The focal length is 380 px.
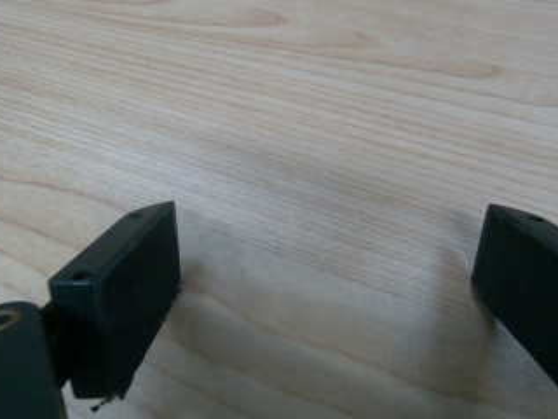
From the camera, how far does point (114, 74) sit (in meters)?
0.141

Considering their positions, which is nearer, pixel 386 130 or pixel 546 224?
pixel 546 224

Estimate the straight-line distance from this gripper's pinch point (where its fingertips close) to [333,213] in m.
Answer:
0.007

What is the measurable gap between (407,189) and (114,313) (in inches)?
3.47

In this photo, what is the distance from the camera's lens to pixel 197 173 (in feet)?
0.395

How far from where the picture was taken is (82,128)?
5.10 inches

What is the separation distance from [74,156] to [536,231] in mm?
129

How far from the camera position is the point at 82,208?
11.6 cm

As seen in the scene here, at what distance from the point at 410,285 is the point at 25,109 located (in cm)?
14.0

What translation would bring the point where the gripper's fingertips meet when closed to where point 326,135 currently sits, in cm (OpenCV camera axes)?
(0.4, -3.1, 1.4)

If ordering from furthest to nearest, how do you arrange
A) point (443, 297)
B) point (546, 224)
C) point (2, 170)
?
point (2, 170) → point (443, 297) → point (546, 224)

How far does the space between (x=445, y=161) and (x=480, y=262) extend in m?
0.039

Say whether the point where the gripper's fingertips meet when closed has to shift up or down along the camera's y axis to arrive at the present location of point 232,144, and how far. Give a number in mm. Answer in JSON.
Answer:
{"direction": "up", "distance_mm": 28}

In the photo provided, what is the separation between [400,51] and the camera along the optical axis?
14.3 centimetres

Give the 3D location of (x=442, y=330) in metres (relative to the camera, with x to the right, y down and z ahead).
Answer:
(0.042, 0.032, 0.097)

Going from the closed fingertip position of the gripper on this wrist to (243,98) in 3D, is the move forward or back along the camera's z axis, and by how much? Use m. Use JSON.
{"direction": "forward", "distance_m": 0.022}

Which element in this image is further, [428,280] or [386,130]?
[386,130]

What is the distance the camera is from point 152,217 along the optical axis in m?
0.079

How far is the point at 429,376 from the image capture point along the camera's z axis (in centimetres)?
9.2

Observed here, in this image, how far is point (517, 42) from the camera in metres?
0.144

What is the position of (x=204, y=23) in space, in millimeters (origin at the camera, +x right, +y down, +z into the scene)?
(-30, -75, 153)

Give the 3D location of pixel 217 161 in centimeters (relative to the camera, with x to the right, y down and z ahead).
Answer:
(-2.0, -1.5, 12.2)

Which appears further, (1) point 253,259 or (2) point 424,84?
(2) point 424,84

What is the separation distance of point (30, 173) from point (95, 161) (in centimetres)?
2.0

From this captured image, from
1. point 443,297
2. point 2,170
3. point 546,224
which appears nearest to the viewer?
point 546,224

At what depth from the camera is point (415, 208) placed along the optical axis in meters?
0.113

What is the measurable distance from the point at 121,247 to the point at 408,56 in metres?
0.125
